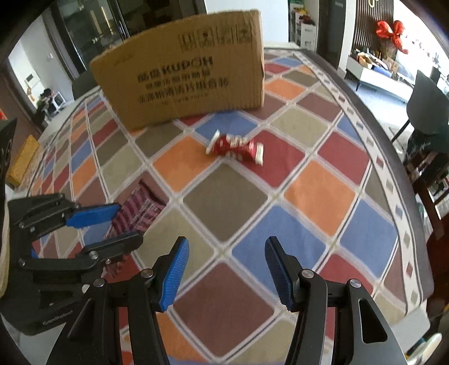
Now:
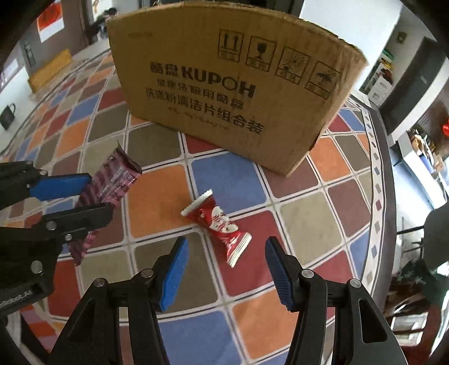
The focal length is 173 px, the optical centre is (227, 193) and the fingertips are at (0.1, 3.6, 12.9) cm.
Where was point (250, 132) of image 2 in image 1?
[222, 87]
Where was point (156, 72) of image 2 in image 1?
[143, 81]
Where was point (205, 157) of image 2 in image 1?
[201, 123]
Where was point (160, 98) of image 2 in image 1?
[151, 99]
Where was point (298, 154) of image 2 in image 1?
[258, 83]
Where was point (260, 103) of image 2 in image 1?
[219, 64]
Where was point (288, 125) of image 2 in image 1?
[241, 68]
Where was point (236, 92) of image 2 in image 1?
[202, 66]
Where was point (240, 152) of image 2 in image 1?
[222, 107]
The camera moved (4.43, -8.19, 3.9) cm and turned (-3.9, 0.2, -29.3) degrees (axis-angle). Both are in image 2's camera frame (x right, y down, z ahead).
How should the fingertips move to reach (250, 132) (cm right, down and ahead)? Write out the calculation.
Same point in image 1: (222, 87)
Lens distortion: too large to triangulate
Depth ≈ 14.9 cm
Right of the camera ≈ 2.1 cm
Down from the camera ≈ -5.5 cm
Offset = (right, down, depth) - fingertips = (2.1, -5.5, 14.9) - (0.1, 3.6, 12.9) = (2.0, -9.1, 2.0) cm
Would closing now pinch that exact spot? no
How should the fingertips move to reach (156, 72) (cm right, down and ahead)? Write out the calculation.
Same point in image 1: (143, 81)
Lens distortion: too large to triangulate
Depth ≈ 12.3 cm
Right of the camera ≈ -6.6 cm
Down from the camera ≈ -11.3 cm
Offset = (right, down, depth) - fingertips = (-6.6, -11.3, 12.3) - (0.1, 3.6, 12.9) = (-6.7, -14.9, -0.6) cm
Would closing now pinch that exact spot? no
